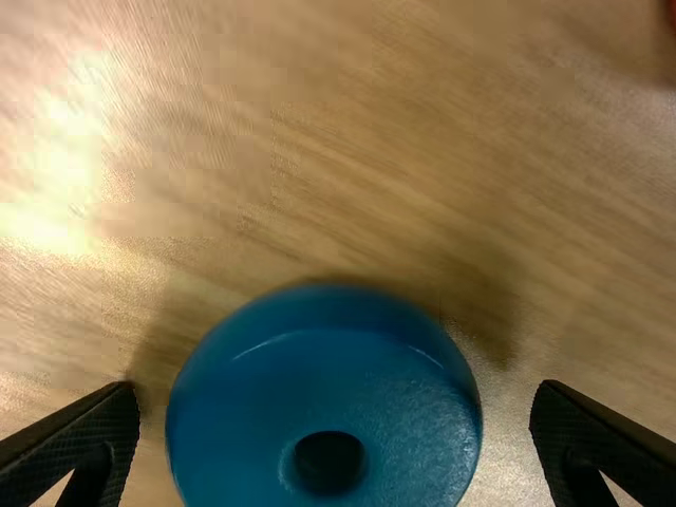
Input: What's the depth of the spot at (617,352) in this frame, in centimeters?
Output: 10.2 centimeters
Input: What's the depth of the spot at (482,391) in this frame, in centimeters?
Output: 10.3 centimeters
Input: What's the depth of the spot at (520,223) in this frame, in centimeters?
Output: 8.9 centimeters
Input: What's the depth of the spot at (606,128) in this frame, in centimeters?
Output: 8.3 centimeters
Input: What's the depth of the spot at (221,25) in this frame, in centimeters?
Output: 7.3 centimeters
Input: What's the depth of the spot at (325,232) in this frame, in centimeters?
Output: 8.7 centimeters
